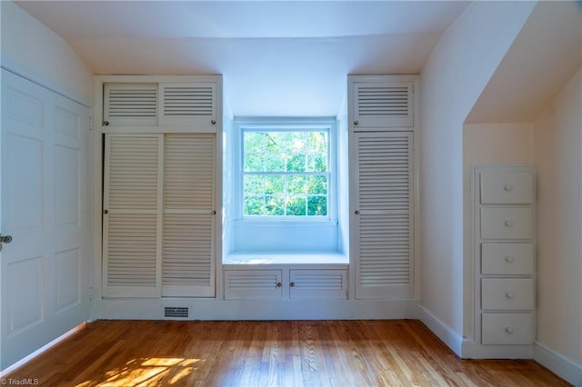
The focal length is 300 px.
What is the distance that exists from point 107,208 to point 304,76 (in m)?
2.12

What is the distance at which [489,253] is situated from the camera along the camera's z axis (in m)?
1.99

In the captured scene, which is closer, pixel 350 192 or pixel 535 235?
pixel 535 235

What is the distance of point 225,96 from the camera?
2.89 metres

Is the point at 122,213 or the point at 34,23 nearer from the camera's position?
the point at 34,23

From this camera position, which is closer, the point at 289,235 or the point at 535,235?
the point at 535,235

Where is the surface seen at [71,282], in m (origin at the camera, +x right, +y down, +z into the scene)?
(-1.76, 0.71, 2.39)

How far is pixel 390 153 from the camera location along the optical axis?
2684mm

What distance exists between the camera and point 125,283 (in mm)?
2652

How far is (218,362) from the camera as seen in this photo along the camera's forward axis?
1955 millimetres

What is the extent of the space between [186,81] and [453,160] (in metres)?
2.31

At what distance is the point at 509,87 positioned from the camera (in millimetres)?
1812

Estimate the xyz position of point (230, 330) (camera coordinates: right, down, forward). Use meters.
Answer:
(-0.50, 1.12, 2.45)

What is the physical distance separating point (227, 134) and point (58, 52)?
1.46m

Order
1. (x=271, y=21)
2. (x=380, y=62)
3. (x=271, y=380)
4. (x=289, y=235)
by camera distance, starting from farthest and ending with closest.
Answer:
(x=289, y=235), (x=380, y=62), (x=271, y=21), (x=271, y=380)

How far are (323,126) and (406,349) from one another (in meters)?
2.33

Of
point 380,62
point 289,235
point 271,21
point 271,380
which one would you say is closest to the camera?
point 271,380

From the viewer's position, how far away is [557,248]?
1.83 meters

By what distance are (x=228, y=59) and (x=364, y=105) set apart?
1248 mm

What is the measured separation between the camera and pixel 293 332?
7.91ft

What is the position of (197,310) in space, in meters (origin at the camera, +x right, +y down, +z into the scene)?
(-0.82, 1.03, 2.64)

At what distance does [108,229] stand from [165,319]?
94 centimetres

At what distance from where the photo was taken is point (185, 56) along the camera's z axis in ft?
8.20
